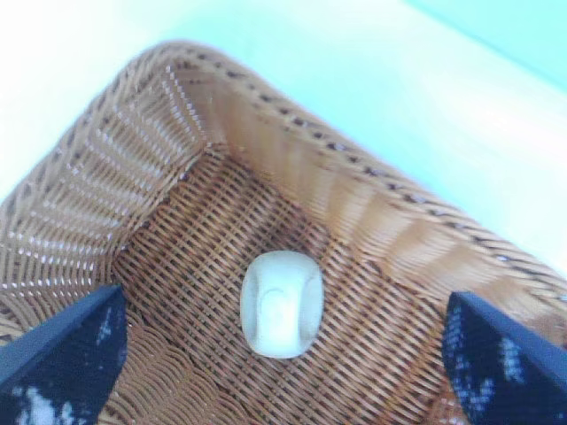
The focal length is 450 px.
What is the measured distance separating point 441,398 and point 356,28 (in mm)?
277

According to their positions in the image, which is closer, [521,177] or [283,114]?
[283,114]

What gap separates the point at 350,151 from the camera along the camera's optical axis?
24.4cm

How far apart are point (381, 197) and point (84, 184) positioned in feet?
0.577

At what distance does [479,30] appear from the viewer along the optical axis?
35.4 cm

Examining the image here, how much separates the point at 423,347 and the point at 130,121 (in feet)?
0.759

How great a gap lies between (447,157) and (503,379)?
0.833 feet

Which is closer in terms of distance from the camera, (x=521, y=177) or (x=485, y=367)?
(x=485, y=367)

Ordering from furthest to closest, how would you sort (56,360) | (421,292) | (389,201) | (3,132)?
(3,132)
(421,292)
(389,201)
(56,360)

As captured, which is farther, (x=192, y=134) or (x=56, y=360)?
(x=192, y=134)

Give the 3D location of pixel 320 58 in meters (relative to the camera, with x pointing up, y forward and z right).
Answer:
(0.114, 0.360, 0.026)

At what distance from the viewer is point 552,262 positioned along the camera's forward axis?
0.303 metres

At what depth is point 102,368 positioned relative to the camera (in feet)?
0.349

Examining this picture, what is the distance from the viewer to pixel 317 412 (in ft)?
0.937

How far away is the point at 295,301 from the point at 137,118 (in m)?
0.147

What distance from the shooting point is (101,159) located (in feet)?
0.905

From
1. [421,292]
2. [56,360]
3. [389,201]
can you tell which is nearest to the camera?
[56,360]

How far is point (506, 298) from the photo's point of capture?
24.4cm

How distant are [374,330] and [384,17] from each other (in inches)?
9.65

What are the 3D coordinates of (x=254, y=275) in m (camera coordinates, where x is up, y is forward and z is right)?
(-0.045, 0.276, -0.020)

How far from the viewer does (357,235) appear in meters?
0.293

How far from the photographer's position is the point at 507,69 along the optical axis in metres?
0.347

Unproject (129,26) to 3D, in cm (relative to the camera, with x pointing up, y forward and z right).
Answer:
(14.6, 37.9, -13.0)
